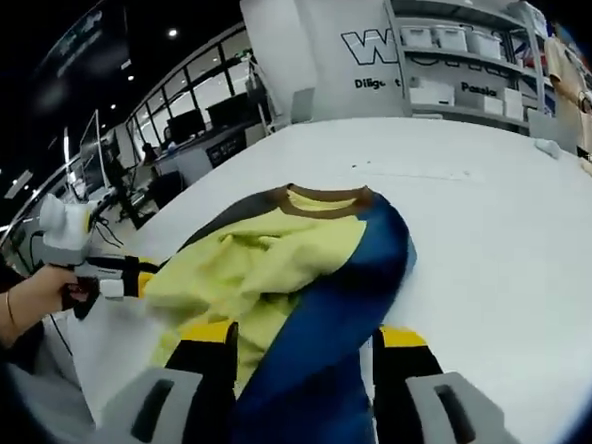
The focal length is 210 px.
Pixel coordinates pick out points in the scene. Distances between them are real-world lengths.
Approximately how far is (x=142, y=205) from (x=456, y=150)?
4185mm

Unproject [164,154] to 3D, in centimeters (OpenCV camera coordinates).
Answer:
(-165.7, -86.8, 219.2)

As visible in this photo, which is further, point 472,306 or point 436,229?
point 436,229

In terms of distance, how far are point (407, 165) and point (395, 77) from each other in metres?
2.213

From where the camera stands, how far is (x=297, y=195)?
0.328 metres

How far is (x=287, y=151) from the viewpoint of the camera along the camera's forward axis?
59.9 cm

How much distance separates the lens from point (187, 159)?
6.355 ft

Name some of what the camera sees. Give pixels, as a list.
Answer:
- table (508,240)
- sweatshirt (268,260)

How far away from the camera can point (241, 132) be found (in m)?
2.133

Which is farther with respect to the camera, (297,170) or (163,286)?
(297,170)

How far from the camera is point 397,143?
1.554 feet

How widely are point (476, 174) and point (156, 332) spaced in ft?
1.813

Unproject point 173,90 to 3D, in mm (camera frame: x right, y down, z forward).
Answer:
(-2602, -2825, 3277)

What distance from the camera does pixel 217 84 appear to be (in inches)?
116.91

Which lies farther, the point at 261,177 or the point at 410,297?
the point at 261,177

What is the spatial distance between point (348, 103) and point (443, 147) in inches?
84.21

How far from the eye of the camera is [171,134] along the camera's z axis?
7.038 ft

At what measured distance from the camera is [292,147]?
626mm
